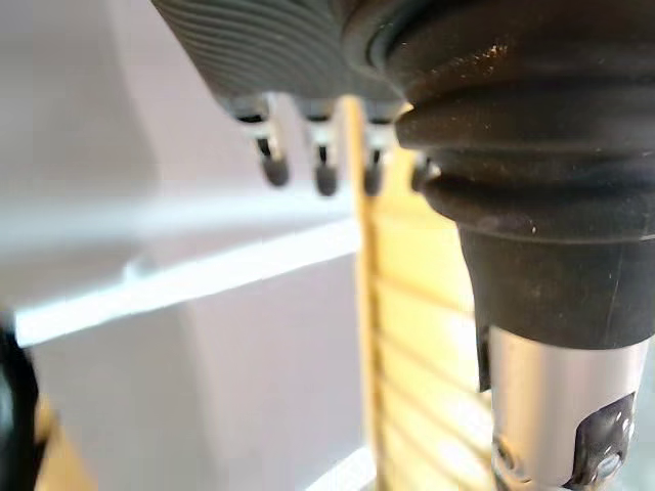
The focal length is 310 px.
Work out how far pixel <577, 129> is from the camera's viewpoint. (in centimeters) Tell me briefly.

It's roughly 4.1cm from the lens.

Which one is less deep in the scene, pixel <584, 364> or pixel <264, 70>? Tell me briefly.

That would be pixel <584, 364>.

Compute the depth of pixel <582, 171> in camera coordinates. (in centimeters) Tell me briefly.

Close to 4.5cm.

Pixel <399, 130> is how far from the camera, in centimeters? Tell me briefly.

Around 6.5cm.

For this image, determine the depth of pixel <432, 188>. (in centimeters) Tell me briefly.

The depth is 6.5cm.

Given 6cm, is pixel <300, 79> nearer the camera than that?

no

how far pixel <264, 70> from pixel <584, 364>
(in centimeters) Tell me briefly.

Straight line: 9.3cm.

